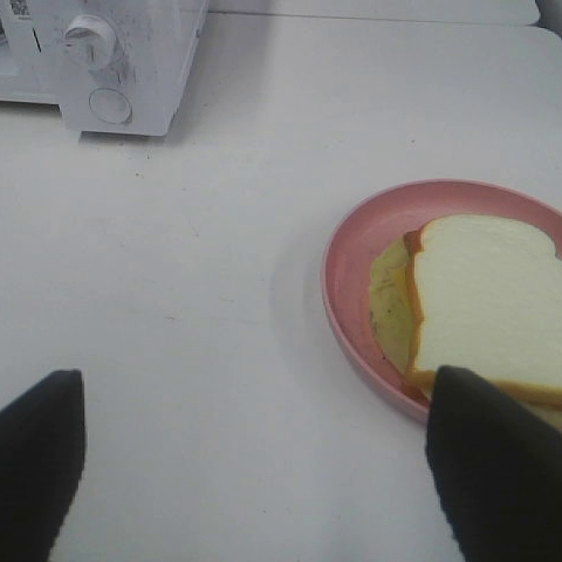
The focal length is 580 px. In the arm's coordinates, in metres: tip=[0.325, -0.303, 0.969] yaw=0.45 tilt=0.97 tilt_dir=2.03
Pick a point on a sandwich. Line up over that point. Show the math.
Sandwich: pixel (497, 310)
Going straight down, the gripper lands: below the picture
Error right in the picture: about 0.152 m
Error up in the picture: about 0.135 m
Picture right, in the arm's axes = (cos(yaw), sin(yaw)) = (cos(0.45), sin(0.45)) = (0.900, 0.435)
Picture up, in the arm's axes = (-sin(yaw), cos(yaw)) = (-0.435, 0.900)
Move = error right * picture right + error up * picture up = 0.152 * (0.900, 0.435) + 0.135 * (-0.435, 0.900) = (0.078, 0.188) m
Target = tip + move = (0.325, -0.303) + (0.078, 0.188) = (0.403, -0.115) m
Distance to move = sqrt(0.078^2 + 0.188^2) = 0.204 m
Lined up to begin with (within 0.02 m)? 0.204 >= 0.02, so no
